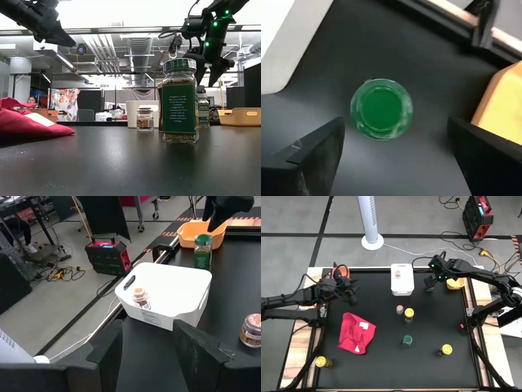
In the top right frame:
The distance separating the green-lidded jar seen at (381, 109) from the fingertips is 0.028 metres.
